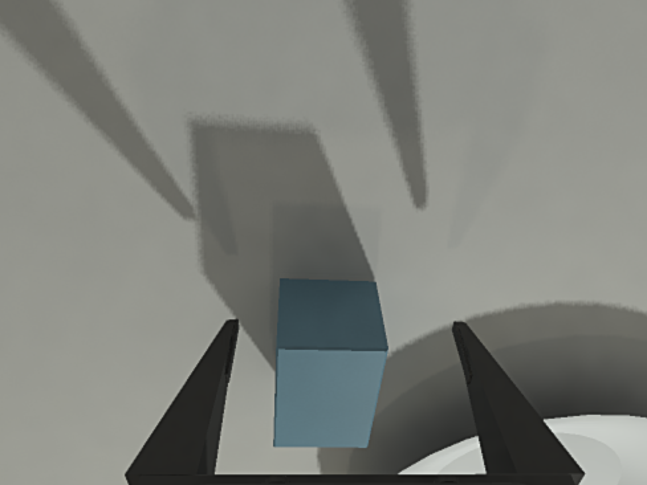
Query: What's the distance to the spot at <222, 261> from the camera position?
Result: 165 mm.
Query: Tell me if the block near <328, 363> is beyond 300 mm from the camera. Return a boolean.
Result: False
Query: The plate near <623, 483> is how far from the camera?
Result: 249 mm.
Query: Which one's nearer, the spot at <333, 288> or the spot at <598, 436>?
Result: The spot at <333, 288>.
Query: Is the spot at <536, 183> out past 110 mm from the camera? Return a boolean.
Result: True
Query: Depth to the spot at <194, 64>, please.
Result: 129 mm.
